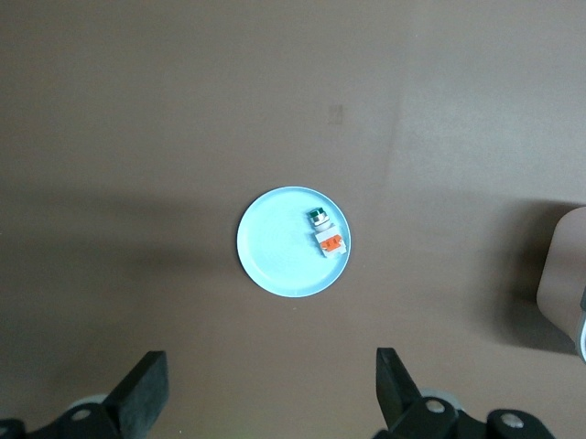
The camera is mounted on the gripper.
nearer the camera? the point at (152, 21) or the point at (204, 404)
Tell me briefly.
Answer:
Closer: the point at (152, 21)
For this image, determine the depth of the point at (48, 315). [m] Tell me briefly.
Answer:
Close to 0.627m.
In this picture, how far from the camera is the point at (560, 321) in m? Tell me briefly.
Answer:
Somewhere near 0.520m.
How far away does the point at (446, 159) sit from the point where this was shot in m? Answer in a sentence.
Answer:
The depth is 0.561m.
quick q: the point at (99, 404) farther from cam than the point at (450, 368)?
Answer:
No.
